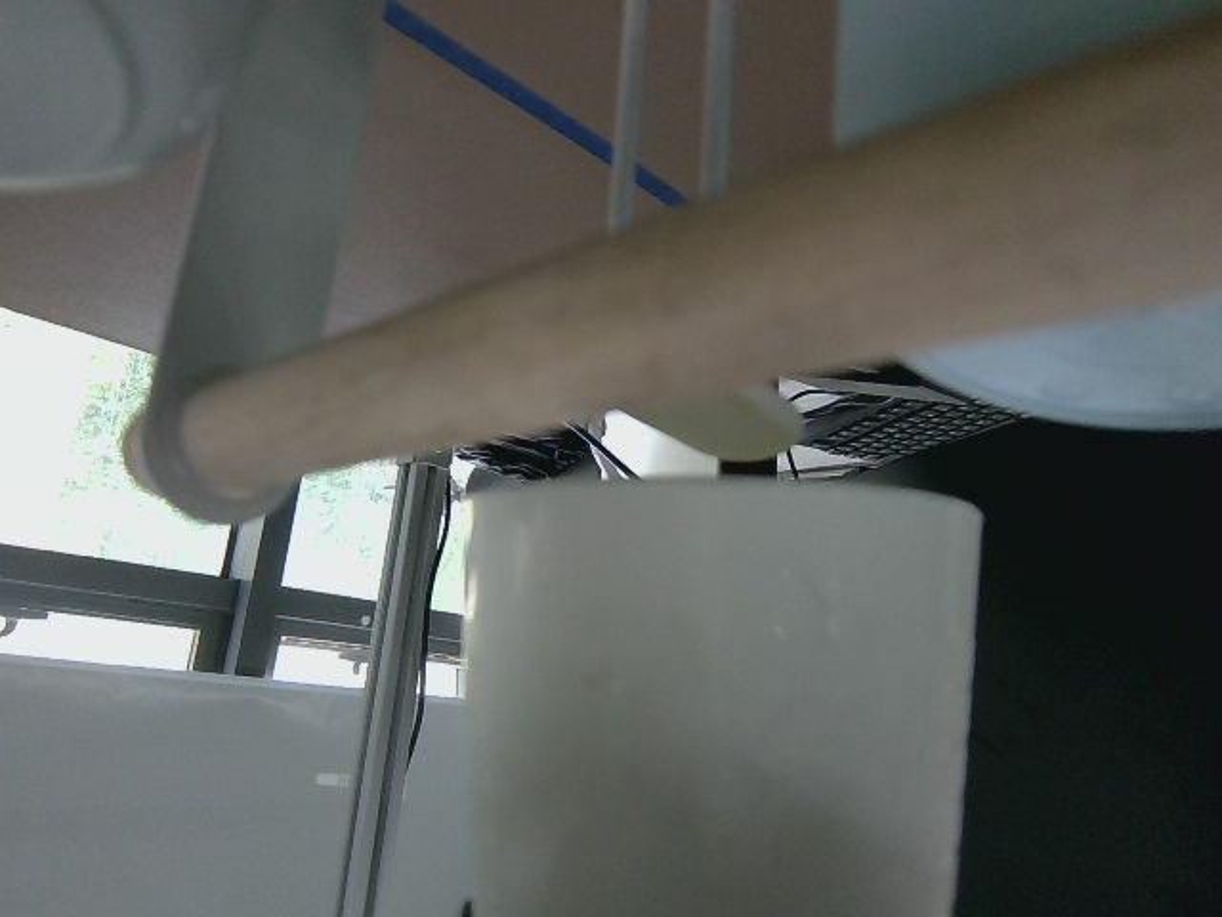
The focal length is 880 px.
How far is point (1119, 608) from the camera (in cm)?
39.6
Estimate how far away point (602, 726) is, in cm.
9.1
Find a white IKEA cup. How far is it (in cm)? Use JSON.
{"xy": [718, 682], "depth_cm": 8.5}
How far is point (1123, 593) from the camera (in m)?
0.397
